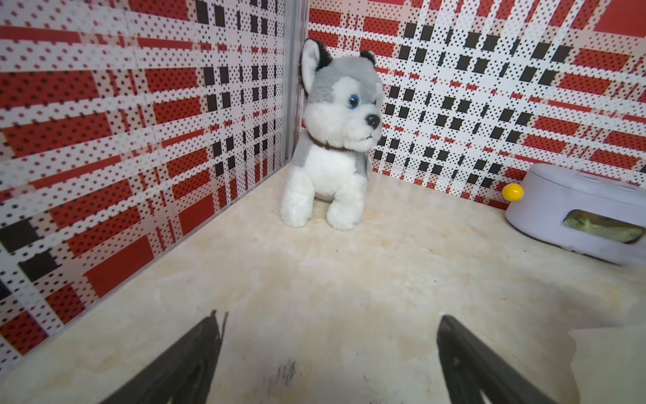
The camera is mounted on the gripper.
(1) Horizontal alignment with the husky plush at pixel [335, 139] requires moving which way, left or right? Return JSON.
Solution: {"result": "right"}
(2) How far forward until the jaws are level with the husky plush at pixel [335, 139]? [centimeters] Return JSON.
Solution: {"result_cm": 22.0}
